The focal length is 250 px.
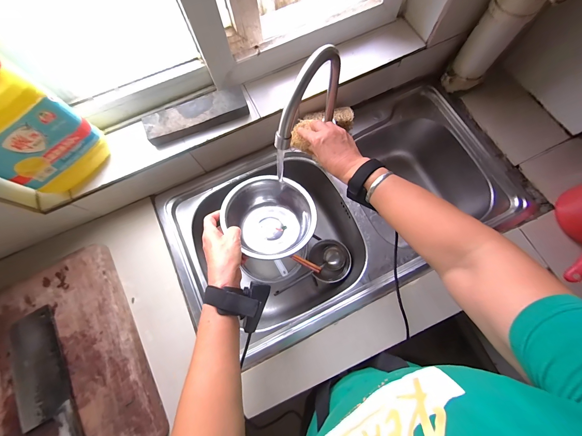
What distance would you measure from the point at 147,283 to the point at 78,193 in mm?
220

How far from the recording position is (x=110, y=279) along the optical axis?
49.3 cm

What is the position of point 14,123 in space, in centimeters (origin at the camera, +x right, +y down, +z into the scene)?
(-39.0, -13.3, 34.7)

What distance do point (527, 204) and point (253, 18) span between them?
0.68 m

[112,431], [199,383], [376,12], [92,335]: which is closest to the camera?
[199,383]

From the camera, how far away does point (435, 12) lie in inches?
19.33

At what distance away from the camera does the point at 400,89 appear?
633 mm

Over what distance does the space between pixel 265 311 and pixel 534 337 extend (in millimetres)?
562

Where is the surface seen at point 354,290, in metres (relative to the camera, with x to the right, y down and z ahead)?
(0.133, 0.151, 0.515)

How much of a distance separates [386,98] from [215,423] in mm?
733

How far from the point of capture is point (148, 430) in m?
0.41

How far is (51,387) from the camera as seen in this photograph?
0.44 metres

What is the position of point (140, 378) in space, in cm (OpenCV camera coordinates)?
(-26.8, 28.8, 44.0)

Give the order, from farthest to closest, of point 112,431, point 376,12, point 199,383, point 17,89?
point 376,12 > point 112,431 > point 17,89 > point 199,383

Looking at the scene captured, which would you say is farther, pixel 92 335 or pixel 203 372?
pixel 92 335

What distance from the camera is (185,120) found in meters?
0.48

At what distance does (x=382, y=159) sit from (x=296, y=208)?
43.3cm

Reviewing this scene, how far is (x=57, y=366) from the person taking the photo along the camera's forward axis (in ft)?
1.49

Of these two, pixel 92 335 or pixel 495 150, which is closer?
pixel 92 335

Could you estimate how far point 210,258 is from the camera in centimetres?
35.2

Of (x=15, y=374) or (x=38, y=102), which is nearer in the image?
(x=38, y=102)

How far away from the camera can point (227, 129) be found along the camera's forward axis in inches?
19.85

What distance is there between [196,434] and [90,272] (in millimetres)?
403
